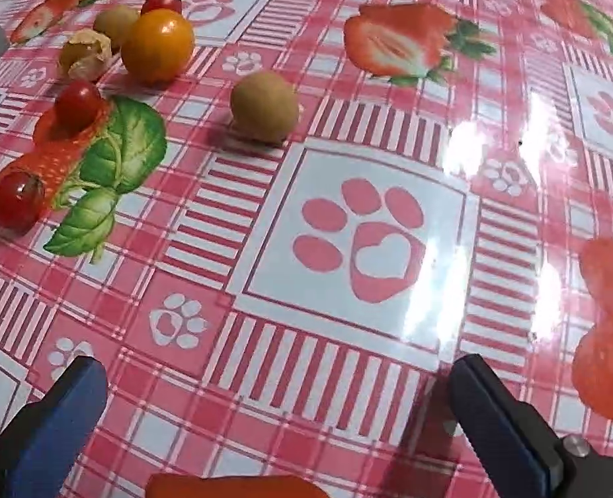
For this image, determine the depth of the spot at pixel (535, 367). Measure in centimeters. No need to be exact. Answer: 12
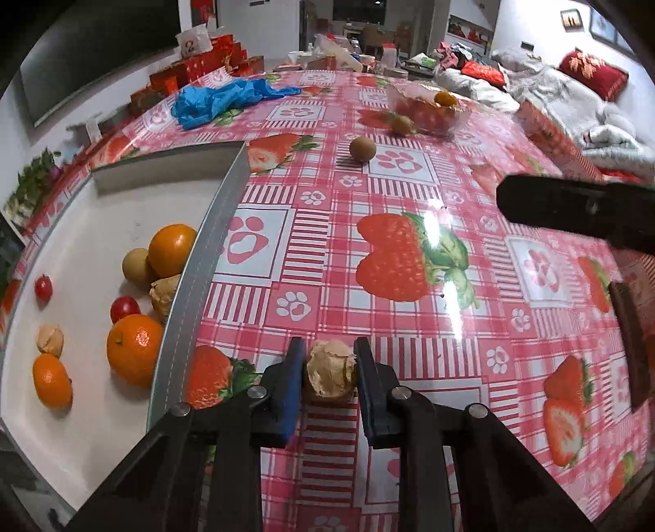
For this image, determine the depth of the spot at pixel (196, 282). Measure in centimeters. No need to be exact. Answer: 12
